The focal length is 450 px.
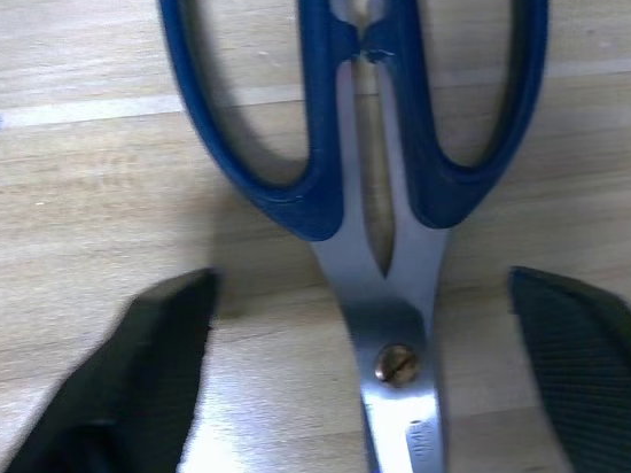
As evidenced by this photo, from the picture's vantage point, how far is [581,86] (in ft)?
0.369

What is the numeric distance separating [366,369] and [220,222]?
4.8 cm

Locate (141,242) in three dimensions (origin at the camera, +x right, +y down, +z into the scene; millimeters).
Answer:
(-41, 2, 108)

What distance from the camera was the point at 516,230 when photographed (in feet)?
0.360

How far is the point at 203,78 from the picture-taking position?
0.107 meters

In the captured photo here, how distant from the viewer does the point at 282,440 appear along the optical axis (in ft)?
0.353

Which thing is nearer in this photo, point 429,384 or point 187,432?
point 187,432

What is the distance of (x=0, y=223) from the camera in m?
0.106

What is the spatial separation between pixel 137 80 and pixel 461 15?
0.080 meters

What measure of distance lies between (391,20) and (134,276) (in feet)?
0.276

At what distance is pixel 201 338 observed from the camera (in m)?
0.088

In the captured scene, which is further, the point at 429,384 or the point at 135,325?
the point at 429,384

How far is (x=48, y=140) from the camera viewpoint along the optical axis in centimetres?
10.7

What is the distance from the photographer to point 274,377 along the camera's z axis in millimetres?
107

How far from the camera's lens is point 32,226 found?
0.107m

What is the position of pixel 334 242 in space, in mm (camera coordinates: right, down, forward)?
(4, 1, 102)

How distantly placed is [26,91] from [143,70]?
0.091 feet

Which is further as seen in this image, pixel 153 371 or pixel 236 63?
pixel 236 63

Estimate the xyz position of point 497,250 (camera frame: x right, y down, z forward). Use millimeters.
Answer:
(44, 4, 109)

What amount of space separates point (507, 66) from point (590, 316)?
0.219 feet
